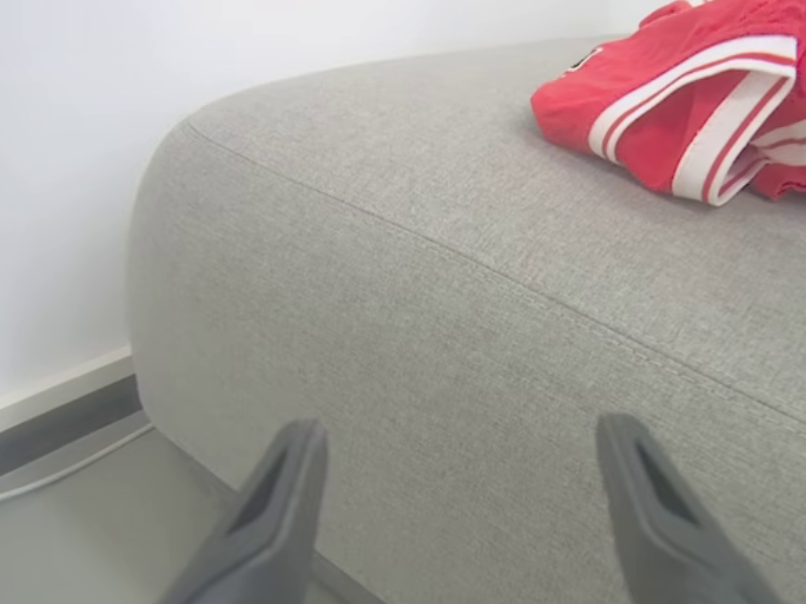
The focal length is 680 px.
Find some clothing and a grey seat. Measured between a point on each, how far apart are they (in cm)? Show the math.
Clothing: at (734, 98), depth ≈ 29.8 cm
Grey seat: at (415, 278), depth ≈ 32.3 cm
Offset across the image ≈ 16.2 cm
Depth offset = 32.3 − 29.8 = 2.5 cm
Straight-line distance = √(offset across the image² + depth offset²) = √(16.2² + 2.5²) = 16.4 cm
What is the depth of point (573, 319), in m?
0.293
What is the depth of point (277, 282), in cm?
36.1
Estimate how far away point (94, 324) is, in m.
0.615
